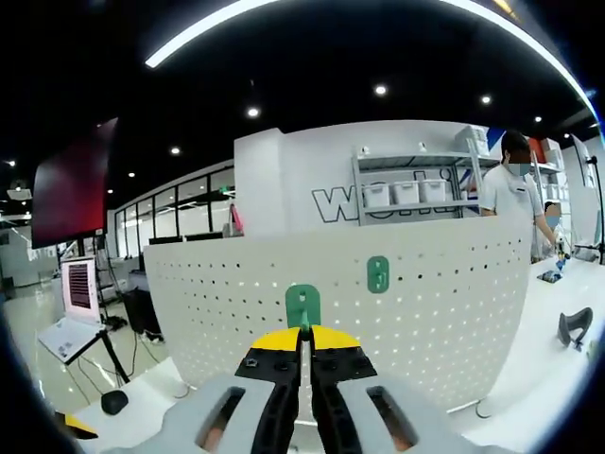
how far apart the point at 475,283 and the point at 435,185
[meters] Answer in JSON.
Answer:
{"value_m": 2.025}
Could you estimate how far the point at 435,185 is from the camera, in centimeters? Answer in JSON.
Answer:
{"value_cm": 175.3}
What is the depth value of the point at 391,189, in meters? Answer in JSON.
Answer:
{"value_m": 2.007}
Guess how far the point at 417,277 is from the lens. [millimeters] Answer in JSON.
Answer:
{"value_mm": 207}
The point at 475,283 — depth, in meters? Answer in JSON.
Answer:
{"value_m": 0.186}
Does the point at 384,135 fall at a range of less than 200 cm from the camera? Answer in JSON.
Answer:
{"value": false}
